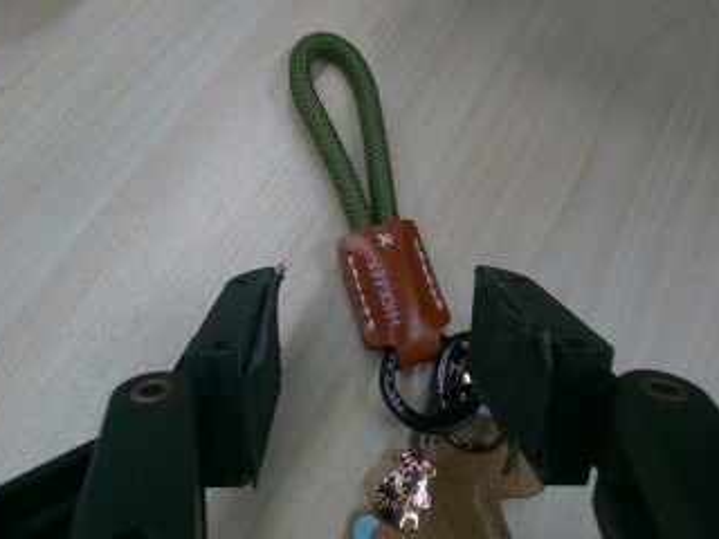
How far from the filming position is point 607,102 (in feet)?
0.563

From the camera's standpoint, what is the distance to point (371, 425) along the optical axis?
133 mm

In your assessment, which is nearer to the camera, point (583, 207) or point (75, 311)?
point (75, 311)

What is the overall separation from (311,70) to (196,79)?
3.5 centimetres

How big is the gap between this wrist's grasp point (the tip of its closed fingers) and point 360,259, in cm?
2.2

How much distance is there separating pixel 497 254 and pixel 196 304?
90 mm

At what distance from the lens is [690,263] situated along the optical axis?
0.162 meters

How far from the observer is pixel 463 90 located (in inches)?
6.41

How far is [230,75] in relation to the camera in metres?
0.150

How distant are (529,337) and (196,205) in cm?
10.0

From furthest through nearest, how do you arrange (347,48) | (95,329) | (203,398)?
1. (347,48)
2. (95,329)
3. (203,398)

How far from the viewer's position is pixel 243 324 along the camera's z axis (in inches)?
3.06

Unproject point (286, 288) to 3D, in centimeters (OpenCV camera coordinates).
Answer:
(-2.1, 0.5, 13.8)

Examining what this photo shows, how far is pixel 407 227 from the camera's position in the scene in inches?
5.39

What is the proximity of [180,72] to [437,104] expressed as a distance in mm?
81

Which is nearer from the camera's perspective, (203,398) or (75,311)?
(203,398)

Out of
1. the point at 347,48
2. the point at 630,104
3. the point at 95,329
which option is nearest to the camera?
the point at 95,329

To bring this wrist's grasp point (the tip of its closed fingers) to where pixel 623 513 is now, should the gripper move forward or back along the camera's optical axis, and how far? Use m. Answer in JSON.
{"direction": "back", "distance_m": 0.049}

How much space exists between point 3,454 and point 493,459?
4.87 inches

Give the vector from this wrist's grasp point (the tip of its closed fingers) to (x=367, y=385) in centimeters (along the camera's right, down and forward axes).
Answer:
(-0.2, 2.5, 2.2)

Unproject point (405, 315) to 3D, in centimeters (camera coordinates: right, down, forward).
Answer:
(1.2, 1.2, 13.0)

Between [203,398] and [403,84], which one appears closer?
[203,398]

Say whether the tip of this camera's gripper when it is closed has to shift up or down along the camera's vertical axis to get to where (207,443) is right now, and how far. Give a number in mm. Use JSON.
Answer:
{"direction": "down", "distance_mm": 18}

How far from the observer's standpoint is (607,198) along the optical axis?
0.533 feet

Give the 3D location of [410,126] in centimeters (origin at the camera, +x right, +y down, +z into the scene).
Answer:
(1.6, -4.5, 15.6)

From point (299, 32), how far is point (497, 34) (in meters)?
0.069

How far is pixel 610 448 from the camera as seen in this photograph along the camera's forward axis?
0.069 m
